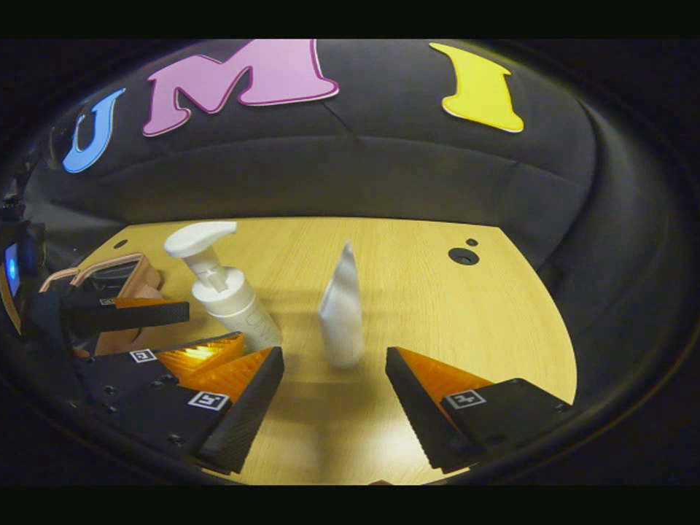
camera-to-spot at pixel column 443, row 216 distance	43.5 centimeters.
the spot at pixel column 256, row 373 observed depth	9.8 centimeters.
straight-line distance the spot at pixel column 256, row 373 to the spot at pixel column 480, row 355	22.6 centimeters.
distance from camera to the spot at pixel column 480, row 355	19.1 centimeters.
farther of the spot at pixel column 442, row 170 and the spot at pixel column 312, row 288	The spot at pixel column 442, row 170.
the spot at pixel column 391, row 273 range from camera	30.7 centimeters.
